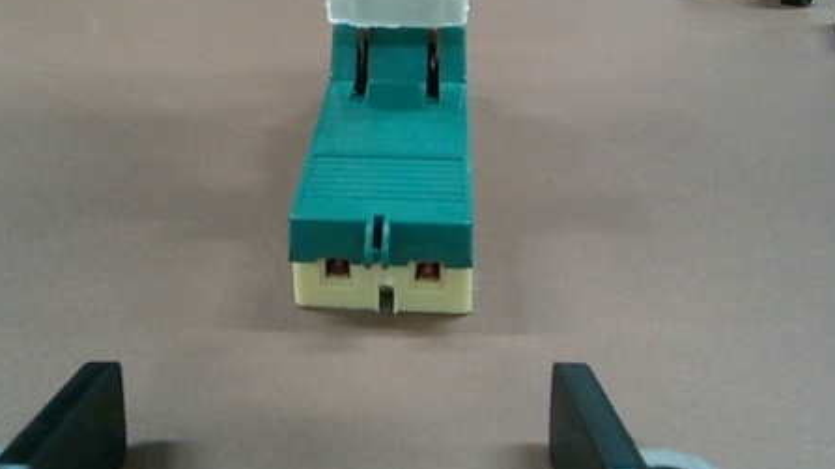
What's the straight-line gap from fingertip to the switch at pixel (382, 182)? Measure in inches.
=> 2.1
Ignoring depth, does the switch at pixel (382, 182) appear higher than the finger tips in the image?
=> yes
